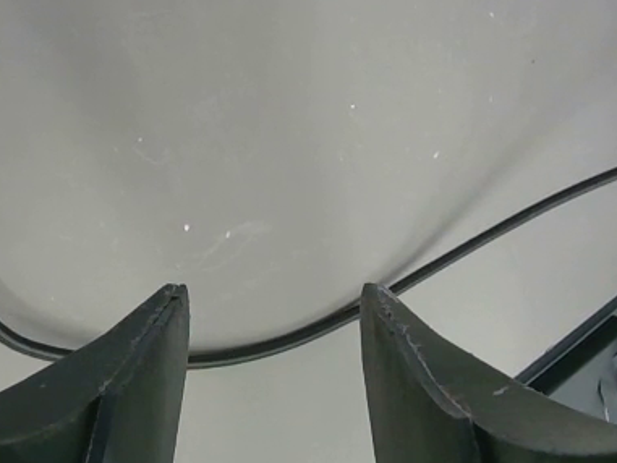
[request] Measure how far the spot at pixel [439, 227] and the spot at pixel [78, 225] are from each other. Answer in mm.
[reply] ~202mm
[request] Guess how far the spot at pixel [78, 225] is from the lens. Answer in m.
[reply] ~0.248m
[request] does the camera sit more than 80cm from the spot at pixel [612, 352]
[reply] No
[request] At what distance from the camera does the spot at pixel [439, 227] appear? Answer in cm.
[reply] ~36.4cm
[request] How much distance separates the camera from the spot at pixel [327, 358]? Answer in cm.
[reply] ~34.7cm
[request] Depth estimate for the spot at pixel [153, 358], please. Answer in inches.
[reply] ~4.2in
